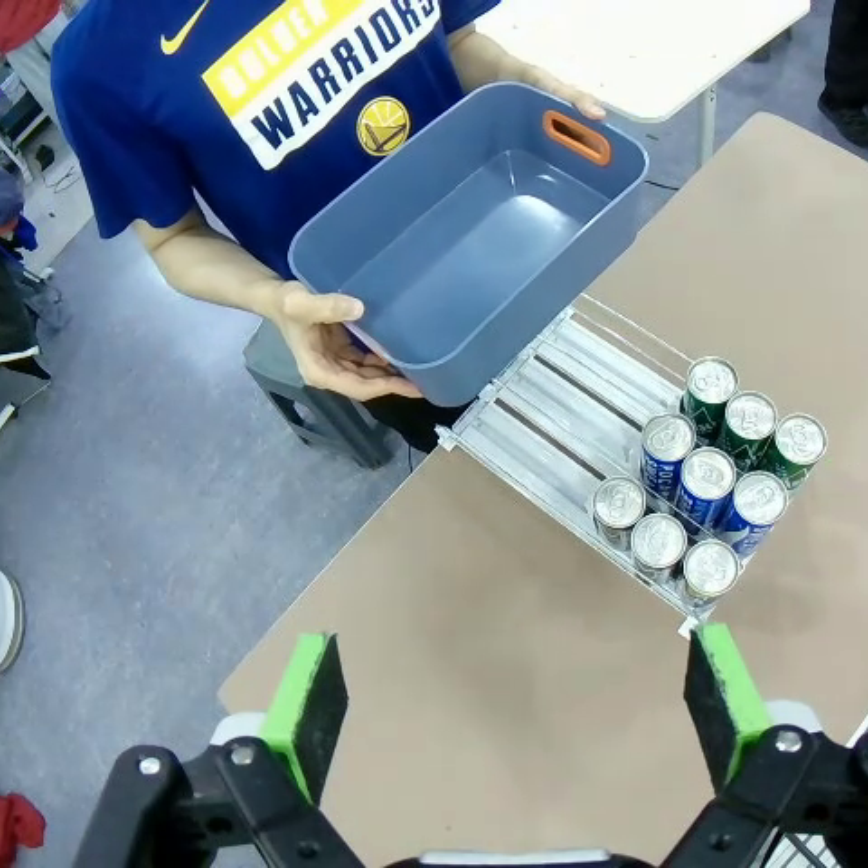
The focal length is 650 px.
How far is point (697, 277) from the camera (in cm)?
82.6
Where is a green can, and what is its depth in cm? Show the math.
Location: (713, 380)
Endpoints: (685, 389), (725, 405)
Size in the image = sqrt((725 - 685)^2 + (405 - 389)^2) = 43 px
Physical size: about 4.3 cm
Depth = focal length * physical size / size in the image = 650 * 4.3 / 43 = 65.0 cm
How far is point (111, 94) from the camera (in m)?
0.44
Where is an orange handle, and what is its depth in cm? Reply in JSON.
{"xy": [572, 134], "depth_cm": 55.4}
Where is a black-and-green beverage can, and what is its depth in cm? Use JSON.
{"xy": [749, 420], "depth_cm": 59.8}
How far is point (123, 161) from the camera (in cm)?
50.2
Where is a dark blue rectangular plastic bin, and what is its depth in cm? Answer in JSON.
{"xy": [474, 230], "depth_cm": 61.0}
